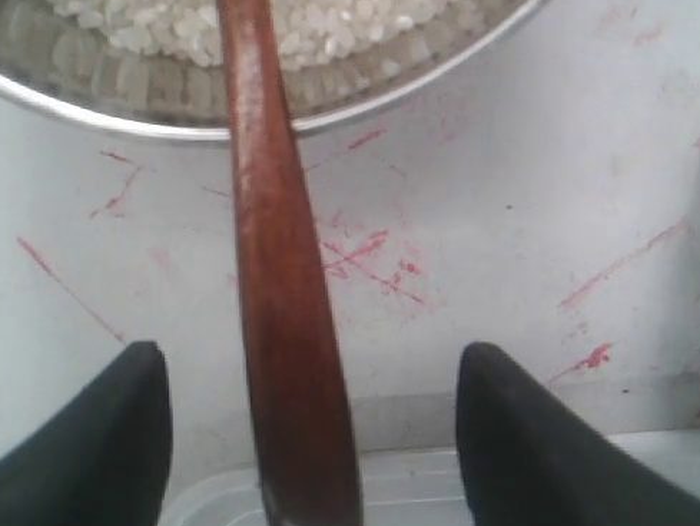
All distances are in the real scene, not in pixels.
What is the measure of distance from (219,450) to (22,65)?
0.120m

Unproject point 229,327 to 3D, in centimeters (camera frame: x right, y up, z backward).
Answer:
(-3.2, -1.7, -18.6)

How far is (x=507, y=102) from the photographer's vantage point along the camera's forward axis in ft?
0.573

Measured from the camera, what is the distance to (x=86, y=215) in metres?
0.178

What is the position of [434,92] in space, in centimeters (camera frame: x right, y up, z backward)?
(2.1, 4.2, -17.4)

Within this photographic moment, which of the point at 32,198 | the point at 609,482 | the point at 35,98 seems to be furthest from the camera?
the point at 32,198

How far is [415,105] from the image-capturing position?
174 mm

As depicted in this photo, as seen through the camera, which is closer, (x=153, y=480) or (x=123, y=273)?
(x=153, y=480)

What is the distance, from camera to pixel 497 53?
0.565 feet

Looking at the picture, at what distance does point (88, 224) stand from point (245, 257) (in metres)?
0.095

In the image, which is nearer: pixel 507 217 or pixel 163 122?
pixel 163 122

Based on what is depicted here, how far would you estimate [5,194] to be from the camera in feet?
0.576

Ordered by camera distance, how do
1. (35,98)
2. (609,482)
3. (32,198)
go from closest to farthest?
(609,482) < (35,98) < (32,198)

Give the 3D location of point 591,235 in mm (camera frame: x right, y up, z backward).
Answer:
(61, 7, -183)

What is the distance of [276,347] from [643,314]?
0.123 meters

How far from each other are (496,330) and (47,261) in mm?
118

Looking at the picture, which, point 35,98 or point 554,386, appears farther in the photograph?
point 554,386

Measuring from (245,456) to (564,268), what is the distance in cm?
9.8

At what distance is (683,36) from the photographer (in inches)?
6.80

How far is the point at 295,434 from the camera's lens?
0.333ft

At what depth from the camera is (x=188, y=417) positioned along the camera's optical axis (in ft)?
0.626

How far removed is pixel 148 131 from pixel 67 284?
3.55 inches

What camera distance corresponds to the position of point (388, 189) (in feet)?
0.586
